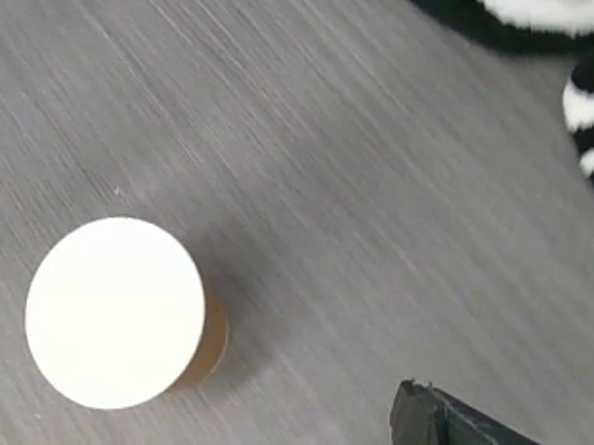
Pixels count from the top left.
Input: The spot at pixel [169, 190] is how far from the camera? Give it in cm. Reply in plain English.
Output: About 44.3 cm from the camera.
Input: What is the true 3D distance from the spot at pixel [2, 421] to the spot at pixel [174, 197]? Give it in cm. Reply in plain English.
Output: About 17.1 cm apart.
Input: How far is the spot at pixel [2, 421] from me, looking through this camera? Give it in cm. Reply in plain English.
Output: Close to 42.4 cm.
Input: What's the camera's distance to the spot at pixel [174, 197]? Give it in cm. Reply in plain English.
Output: I'd say 44.1 cm.
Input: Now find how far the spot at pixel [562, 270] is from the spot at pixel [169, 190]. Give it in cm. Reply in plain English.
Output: That's roughly 21.8 cm.
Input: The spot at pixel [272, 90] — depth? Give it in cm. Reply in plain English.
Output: Roughly 44.7 cm from the viewpoint.
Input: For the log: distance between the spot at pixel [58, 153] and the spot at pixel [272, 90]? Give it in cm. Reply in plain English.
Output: Straight line: 13.9 cm.
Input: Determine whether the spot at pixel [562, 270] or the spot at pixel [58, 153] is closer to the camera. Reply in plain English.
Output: Pretty sure it's the spot at pixel [562, 270].
